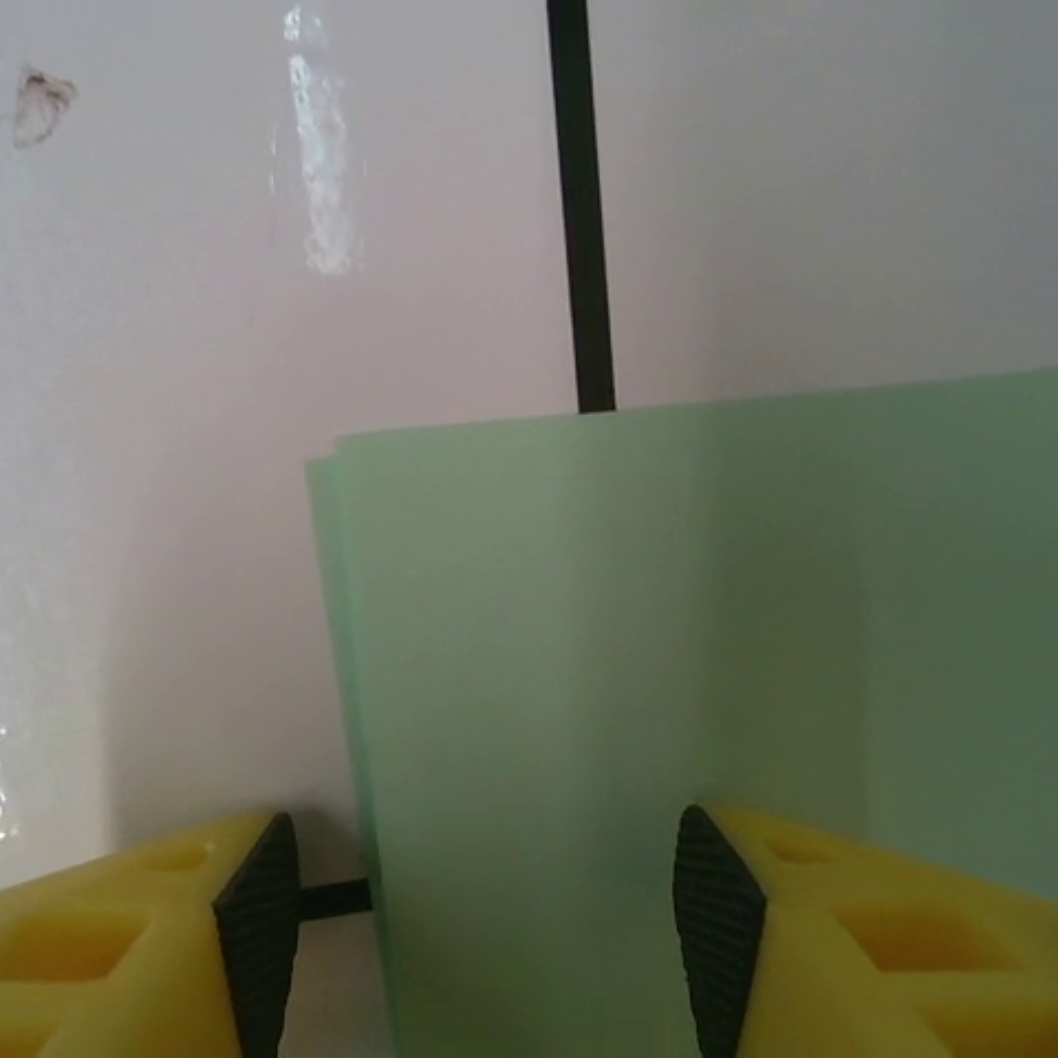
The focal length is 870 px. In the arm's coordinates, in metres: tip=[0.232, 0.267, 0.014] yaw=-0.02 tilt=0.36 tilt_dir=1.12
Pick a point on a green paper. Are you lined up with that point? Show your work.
Green paper: pixel (873, 616)
Where the gripper would land: (481, 840)
Gap right in the picture ≈ 0.046 m
Gap up in the picture ≈ 0.023 m
Picture right, in the arm's axes = (cos(yaw), sin(yaw)) = (cos(-0.02), sin(-0.02)) = (1.000, -0.020)
Picture up, in the arm's axes = (-sin(yaw), cos(yaw)) = (0.020, 1.000)
Move = gap right × picture right + gap up × picture up = 0.046 × (1.000, -0.020) + 0.023 × (0.020, 1.000) = (0.046, 0.022) m
Target = tip + move = (0.232, 0.267) + (0.046, 0.022) = (0.278, 0.289) m
Length of the move = √(0.046² + 0.022²) = 0.051 m
Lined up (within 0.02 m)? 0.051 ≥ 0.02, so no
